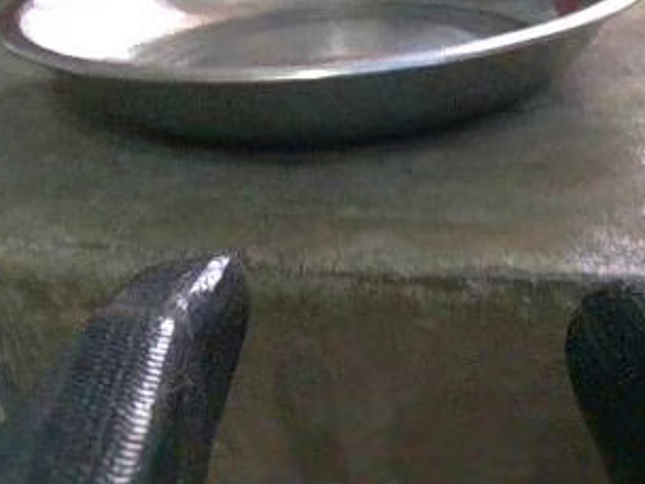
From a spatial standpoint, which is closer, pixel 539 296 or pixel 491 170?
pixel 539 296

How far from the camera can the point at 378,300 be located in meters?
0.166

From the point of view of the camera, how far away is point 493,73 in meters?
0.190

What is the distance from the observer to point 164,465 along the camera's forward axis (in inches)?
2.64

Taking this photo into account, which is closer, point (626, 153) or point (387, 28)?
point (626, 153)

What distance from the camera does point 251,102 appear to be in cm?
18.9

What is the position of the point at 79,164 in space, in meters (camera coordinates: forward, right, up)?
(0.222, -0.062, 0.020)

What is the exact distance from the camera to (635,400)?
0.086 m

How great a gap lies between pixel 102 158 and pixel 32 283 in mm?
50

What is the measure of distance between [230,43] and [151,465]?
0.244 metres

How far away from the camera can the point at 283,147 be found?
0.703ft

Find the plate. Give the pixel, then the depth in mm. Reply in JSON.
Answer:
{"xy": [334, 24], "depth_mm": 299}

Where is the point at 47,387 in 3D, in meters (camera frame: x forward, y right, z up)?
(0.070, -0.022, -0.012)

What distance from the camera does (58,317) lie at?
0.187 metres

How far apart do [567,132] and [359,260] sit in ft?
0.240

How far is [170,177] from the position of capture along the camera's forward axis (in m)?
0.209

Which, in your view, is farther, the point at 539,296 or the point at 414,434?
the point at 414,434
